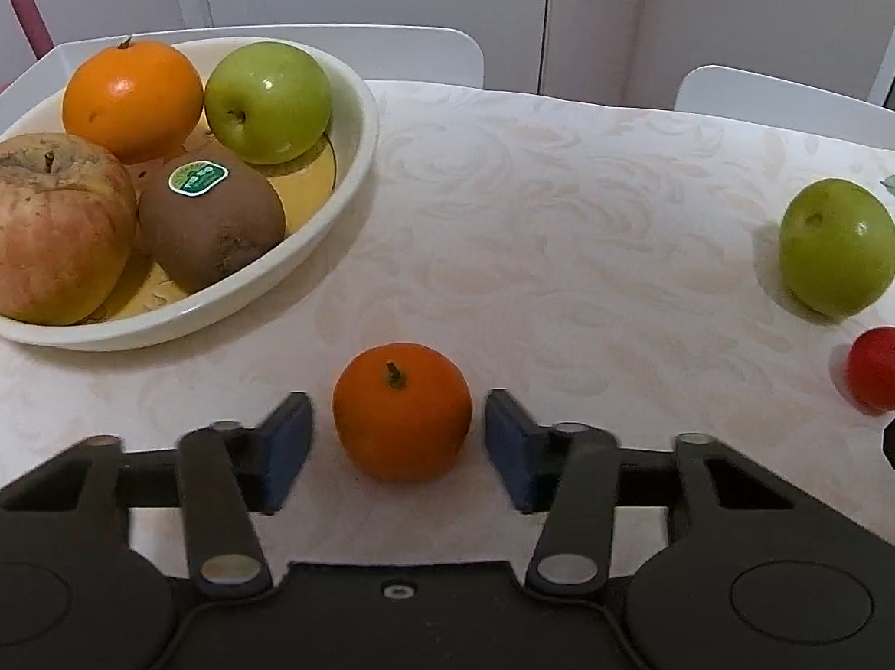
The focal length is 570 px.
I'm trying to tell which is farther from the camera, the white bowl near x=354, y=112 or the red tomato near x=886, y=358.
the white bowl
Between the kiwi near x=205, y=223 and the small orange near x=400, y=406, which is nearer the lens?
the small orange
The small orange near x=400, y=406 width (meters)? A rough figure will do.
0.04 meters
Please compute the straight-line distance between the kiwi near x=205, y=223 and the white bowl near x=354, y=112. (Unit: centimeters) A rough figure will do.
9 centimeters
